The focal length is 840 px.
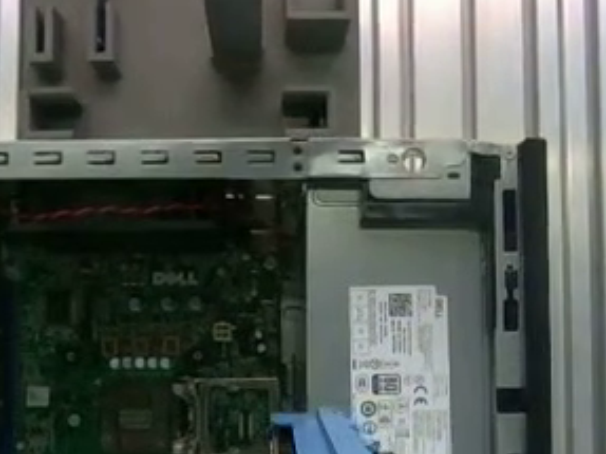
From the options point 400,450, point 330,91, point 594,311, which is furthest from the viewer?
point 594,311

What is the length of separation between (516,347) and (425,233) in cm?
6.2

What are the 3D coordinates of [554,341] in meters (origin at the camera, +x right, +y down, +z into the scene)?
(0.158, 0.072, 0.524)

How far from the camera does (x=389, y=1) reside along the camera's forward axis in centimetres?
55.1

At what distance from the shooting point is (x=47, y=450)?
1.573ft

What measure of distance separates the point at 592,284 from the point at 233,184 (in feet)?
0.903

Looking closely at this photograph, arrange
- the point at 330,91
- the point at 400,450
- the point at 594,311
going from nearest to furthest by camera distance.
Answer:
the point at 400,450 < the point at 330,91 < the point at 594,311

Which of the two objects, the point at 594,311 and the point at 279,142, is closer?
the point at 279,142

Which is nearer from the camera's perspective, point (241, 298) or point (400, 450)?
point (400, 450)

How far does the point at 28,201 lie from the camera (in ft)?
1.188

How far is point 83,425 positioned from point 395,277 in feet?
0.747

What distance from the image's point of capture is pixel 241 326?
0.494 metres

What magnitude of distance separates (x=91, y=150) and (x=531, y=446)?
220 millimetres

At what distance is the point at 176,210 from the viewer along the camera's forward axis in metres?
0.360

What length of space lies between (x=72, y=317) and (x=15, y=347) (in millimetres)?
38

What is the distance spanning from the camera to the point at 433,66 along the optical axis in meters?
0.546

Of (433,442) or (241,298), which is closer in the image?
(433,442)

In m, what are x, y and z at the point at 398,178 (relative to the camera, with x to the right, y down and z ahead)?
(0.040, -0.020, 0.357)

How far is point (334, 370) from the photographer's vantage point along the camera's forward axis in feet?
1.167

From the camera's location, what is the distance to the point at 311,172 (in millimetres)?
354

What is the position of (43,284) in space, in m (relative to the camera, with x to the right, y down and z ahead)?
(-0.154, 0.034, 0.494)

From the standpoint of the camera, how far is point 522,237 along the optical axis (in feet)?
1.172

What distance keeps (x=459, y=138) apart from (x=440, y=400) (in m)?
0.229
